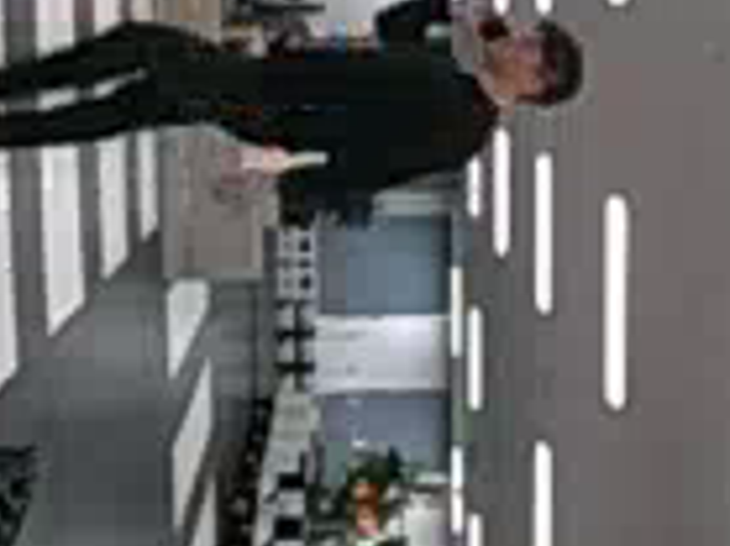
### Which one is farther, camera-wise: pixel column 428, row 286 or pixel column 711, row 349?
The farther one is pixel column 428, row 286.

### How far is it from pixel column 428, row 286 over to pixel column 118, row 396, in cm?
roughly 640 cm

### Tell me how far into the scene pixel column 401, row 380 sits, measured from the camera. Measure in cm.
Looks like 1159 cm.

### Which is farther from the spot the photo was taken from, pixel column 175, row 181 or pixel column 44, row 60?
It would be pixel column 175, row 181.

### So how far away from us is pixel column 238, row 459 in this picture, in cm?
1097 cm from the camera.

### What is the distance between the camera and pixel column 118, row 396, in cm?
Pixel column 118, row 396 sits about 542 cm away.

